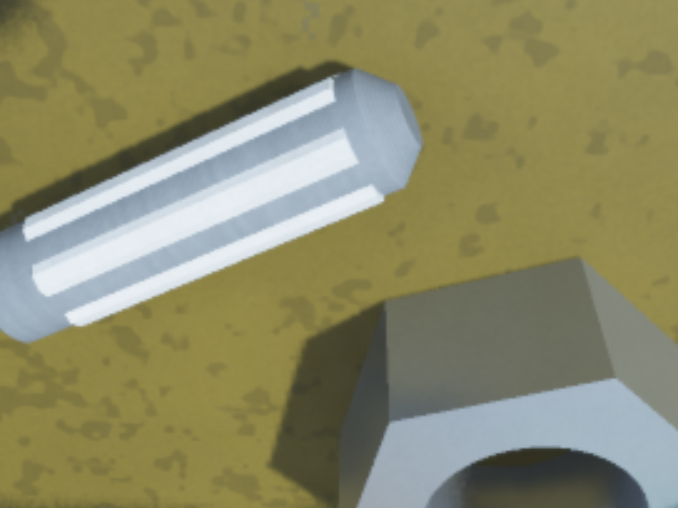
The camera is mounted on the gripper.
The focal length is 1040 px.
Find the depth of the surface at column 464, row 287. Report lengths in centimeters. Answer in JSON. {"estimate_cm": 11.8}
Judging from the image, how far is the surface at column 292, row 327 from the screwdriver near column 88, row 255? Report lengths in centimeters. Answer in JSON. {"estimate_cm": 3.0}
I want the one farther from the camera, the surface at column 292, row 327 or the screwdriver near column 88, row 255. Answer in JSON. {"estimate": "surface at column 292, row 327"}
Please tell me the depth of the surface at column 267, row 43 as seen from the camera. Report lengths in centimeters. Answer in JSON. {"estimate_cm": 10.3}
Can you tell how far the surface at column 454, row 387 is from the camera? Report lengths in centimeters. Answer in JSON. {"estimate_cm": 10.5}
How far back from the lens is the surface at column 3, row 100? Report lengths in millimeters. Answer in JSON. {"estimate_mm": 107}
